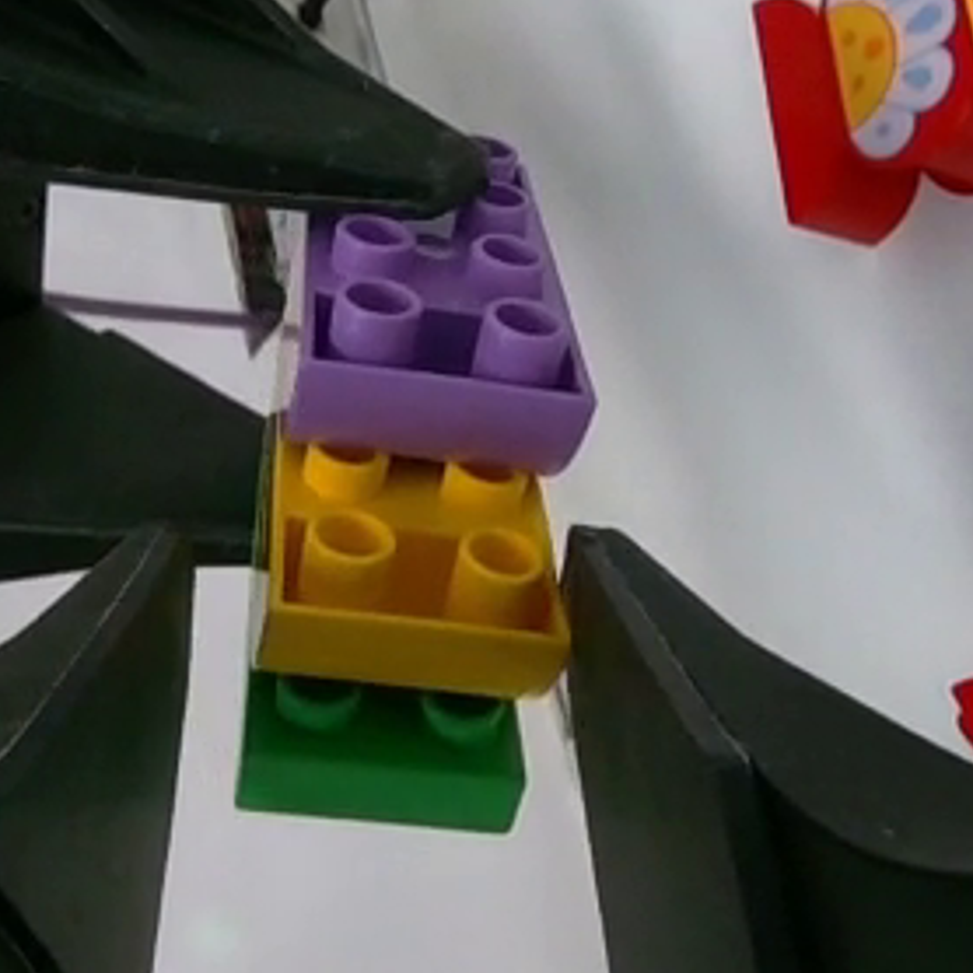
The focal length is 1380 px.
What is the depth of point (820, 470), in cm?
35.7
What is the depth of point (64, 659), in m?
0.104
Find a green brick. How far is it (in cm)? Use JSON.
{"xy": [330, 747], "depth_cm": 14.8}
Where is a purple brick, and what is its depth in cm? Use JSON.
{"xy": [439, 341], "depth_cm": 15.1}
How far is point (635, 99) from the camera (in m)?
0.438
